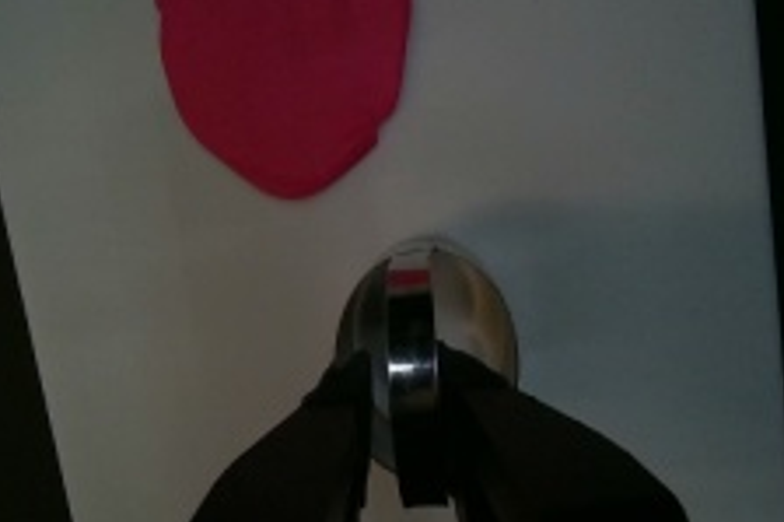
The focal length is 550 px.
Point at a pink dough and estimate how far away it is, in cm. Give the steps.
Location: (288, 22)
Opposite edges: (162, 31), (407, 31)
Size in the image = 407 - 162 = 245 px
True size ≈ 9.2 cm
Depth = focal length · true size / size in the image = 550 · 9.2 / 245 = 20.7 cm
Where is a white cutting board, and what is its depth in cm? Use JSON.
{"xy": [642, 75], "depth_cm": 18.7}
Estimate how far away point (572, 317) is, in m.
0.199
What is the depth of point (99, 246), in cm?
22.2
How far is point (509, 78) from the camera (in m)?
0.193
